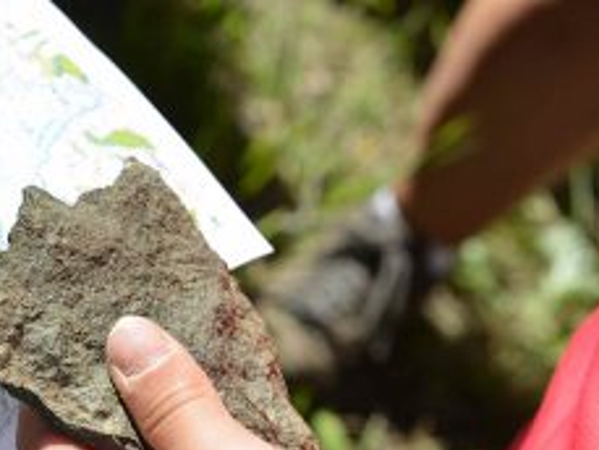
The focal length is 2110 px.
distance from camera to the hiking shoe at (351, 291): 159.9 centimetres
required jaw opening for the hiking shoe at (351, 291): 9.5 centimetres
